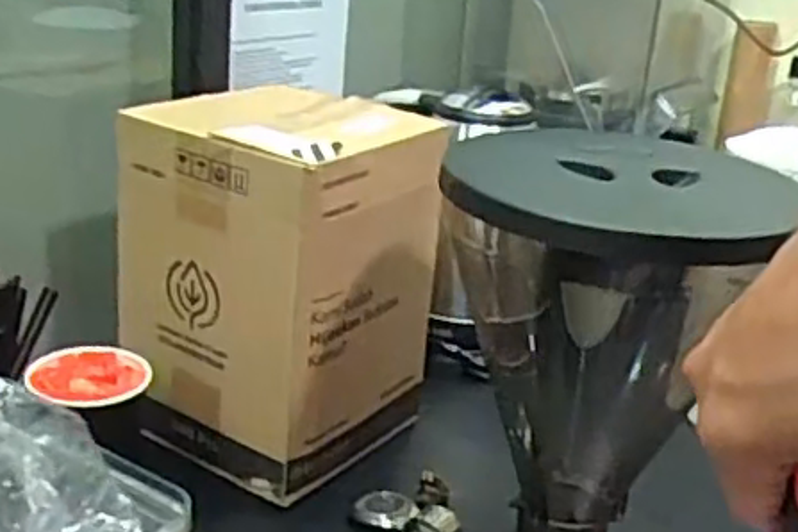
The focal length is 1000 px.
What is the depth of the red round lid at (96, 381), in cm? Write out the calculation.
Endpoints: (22, 377), (152, 377)
True size ≈ 8.3 cm
Apparent size = 152 - 22 = 130 px
Depth = focal length × true size / apparent size = 1000 × 8.3 / 130 = 63.8 cm
